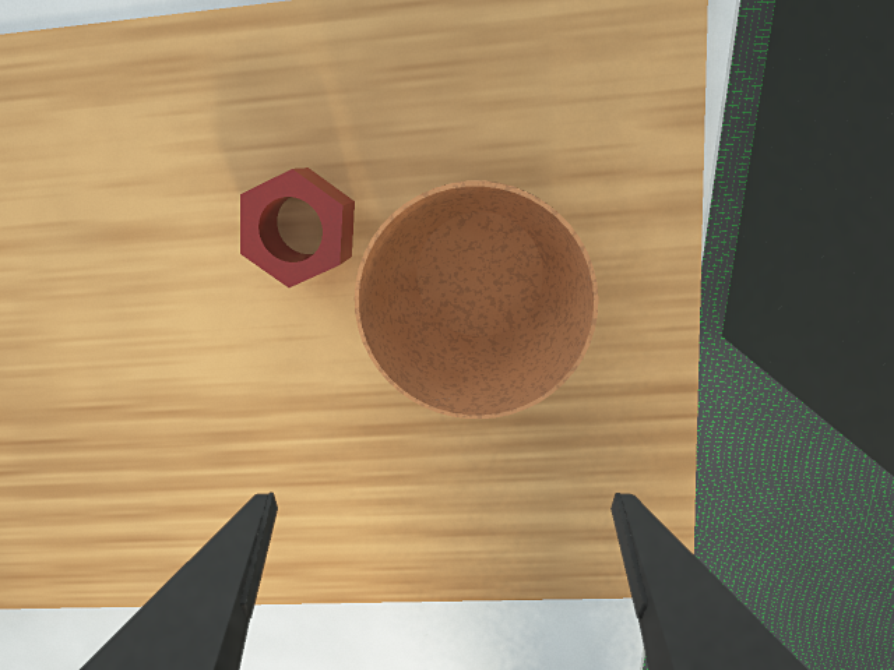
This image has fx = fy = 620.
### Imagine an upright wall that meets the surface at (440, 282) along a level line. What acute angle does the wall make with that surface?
90 deg

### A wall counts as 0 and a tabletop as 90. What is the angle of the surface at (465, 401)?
2 deg

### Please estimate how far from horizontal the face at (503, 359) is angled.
69 deg

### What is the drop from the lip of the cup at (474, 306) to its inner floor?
5.3 centimetres

